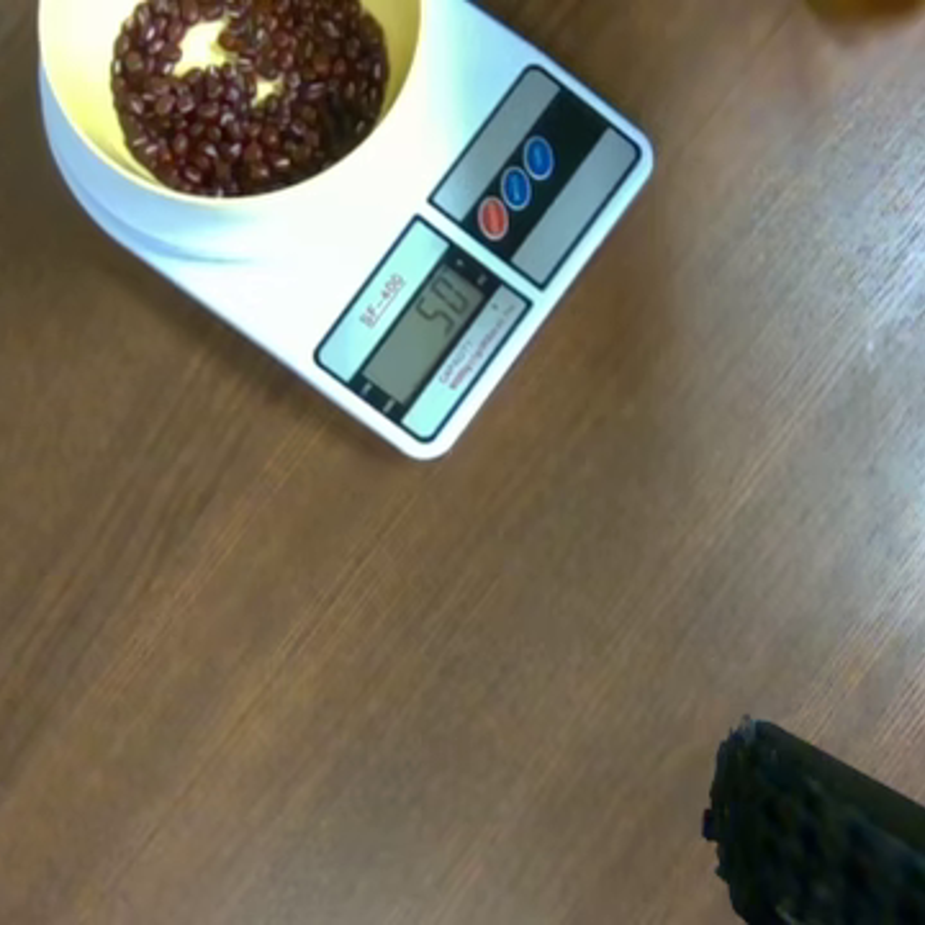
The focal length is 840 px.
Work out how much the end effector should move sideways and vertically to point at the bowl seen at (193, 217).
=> 1.9 inches left and 1.0 inches up, then it's aligned.
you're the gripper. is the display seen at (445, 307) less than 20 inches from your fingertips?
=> yes
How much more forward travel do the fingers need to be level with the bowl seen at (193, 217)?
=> Looks like 8.2 inches.
